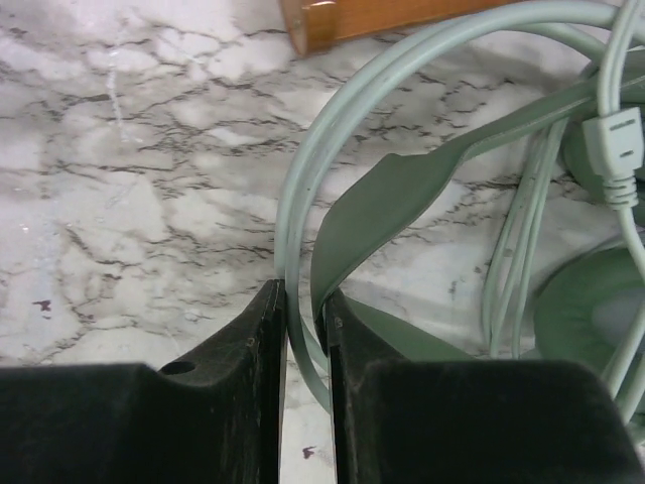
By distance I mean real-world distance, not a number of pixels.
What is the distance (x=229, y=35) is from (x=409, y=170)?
0.09m

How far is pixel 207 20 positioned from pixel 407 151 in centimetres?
10.0

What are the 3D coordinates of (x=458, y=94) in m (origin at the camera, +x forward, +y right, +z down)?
(0.182, 0.061, -0.070)

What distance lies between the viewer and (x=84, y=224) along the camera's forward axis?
0.16m

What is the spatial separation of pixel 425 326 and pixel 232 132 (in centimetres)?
13.9

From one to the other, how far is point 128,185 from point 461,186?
0.15 meters

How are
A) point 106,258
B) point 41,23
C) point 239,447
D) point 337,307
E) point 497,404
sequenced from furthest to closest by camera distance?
point 106,258 → point 41,23 → point 337,307 → point 239,447 → point 497,404

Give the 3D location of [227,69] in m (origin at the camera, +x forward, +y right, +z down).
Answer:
(0.159, -0.040, -0.071)

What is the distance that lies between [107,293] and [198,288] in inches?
1.53

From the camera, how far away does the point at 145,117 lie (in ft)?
0.52

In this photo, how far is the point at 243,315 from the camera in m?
0.11

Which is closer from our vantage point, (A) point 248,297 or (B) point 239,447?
(B) point 239,447

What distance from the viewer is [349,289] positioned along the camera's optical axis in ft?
0.65

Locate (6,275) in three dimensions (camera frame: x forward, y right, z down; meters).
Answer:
(0.163, -0.134, 0.013)

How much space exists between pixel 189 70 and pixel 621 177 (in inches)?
6.31

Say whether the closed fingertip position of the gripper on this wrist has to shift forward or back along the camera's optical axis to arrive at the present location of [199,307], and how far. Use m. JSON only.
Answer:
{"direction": "forward", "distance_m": 0.035}

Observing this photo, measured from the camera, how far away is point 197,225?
17.4cm

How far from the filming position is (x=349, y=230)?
0.457 feet

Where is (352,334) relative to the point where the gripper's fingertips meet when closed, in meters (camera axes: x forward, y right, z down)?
(-0.054, 0.012, 0.002)

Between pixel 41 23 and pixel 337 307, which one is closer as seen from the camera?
pixel 337 307

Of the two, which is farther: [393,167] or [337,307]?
[393,167]

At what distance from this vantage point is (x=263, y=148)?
0.560 feet

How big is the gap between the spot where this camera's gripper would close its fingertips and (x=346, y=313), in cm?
3.9

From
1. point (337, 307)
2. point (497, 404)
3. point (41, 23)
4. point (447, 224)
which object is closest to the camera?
point (497, 404)

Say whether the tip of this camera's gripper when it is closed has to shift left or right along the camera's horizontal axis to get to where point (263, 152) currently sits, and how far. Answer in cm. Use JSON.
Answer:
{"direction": "left", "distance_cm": 2.1}

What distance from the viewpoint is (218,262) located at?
0.593 ft

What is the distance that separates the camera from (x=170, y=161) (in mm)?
164
